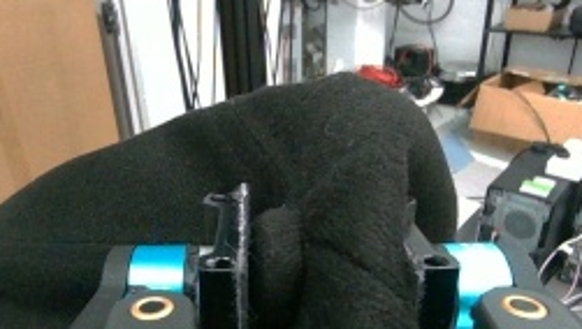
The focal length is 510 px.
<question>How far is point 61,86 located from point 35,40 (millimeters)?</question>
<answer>152 millimeters</answer>
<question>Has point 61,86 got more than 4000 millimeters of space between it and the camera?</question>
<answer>no</answer>
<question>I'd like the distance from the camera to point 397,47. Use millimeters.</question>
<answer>3181 millimeters</answer>
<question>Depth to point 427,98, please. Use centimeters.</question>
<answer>280.5 centimeters</answer>
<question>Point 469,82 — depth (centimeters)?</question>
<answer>294.9 centimeters</answer>
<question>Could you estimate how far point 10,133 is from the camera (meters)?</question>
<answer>1.424 meters</answer>
